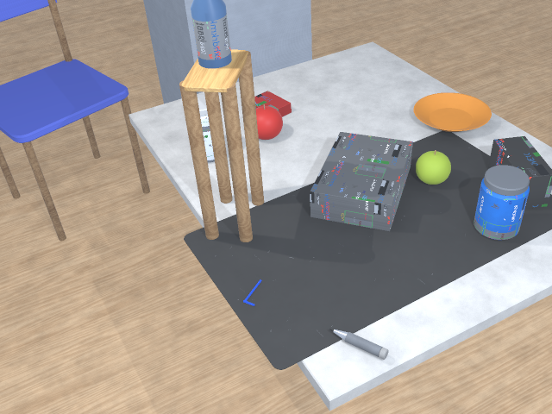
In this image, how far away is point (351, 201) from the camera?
1113 millimetres

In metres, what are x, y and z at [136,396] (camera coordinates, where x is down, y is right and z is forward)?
(0.534, -0.393, 1.718)

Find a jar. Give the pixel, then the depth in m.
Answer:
(501, 202), 1.034 m

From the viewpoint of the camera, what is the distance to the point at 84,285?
207.0 cm

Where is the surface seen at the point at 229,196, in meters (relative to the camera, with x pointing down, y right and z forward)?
(-0.022, -0.092, 1.214)

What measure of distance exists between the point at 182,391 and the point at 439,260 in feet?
3.15

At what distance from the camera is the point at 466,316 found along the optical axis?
3.161 feet

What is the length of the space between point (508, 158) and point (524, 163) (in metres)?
0.03

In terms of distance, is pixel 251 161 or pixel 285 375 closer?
pixel 251 161

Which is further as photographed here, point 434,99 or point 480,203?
point 434,99

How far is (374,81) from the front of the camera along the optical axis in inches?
62.36

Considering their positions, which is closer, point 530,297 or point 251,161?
point 530,297

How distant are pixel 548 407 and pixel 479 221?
81.2cm

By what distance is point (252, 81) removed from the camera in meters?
1.05

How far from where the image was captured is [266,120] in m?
1.35

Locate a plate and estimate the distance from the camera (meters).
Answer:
(452, 111), 1.435 meters

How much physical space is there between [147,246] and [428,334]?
1.45 m

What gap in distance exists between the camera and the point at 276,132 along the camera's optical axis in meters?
1.37

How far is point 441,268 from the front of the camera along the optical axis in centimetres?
104.6

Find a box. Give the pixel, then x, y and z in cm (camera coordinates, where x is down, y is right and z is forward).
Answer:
(528, 162), at (-8.3, 47.3, 114.0)

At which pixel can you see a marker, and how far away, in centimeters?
(362, 343), 91.4 centimeters
